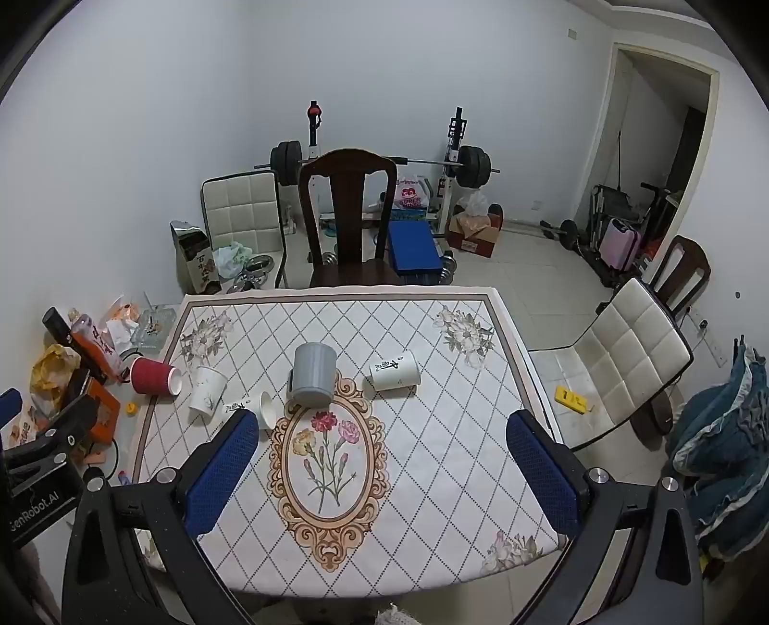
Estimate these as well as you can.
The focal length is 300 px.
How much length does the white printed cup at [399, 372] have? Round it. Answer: 0.10 m.
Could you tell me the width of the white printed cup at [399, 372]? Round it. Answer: 0.06 m.
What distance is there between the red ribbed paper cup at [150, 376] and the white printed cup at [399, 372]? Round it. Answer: 0.54 m.
